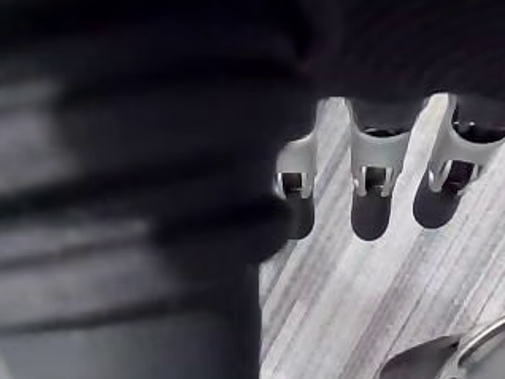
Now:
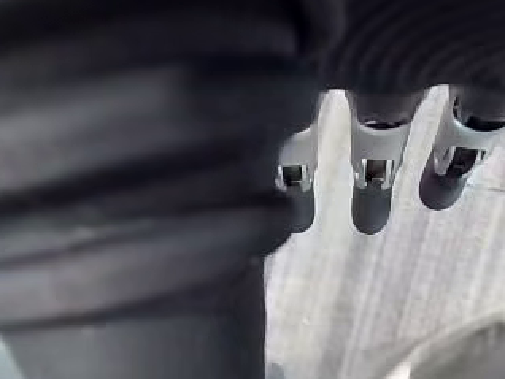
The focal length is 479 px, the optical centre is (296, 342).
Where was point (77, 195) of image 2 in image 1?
on the gripper
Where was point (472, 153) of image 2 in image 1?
on the gripper
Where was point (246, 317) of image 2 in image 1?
on the gripper
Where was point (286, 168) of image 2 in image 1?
on the gripper
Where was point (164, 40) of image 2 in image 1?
on the gripper
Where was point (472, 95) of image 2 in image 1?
on the gripper
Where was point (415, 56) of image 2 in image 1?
on the gripper
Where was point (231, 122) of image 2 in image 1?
on the gripper
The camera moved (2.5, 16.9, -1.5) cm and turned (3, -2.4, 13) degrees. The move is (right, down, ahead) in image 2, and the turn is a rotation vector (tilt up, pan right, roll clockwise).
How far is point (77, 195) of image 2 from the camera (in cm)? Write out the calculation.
Same point in image 1: it moves with the camera, so can't triangulate
Depth by eye: about 4.7 cm
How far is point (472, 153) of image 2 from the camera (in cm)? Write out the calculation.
Same point in image 1: it moves with the camera, so can't triangulate
Depth by eye: about 15.5 cm
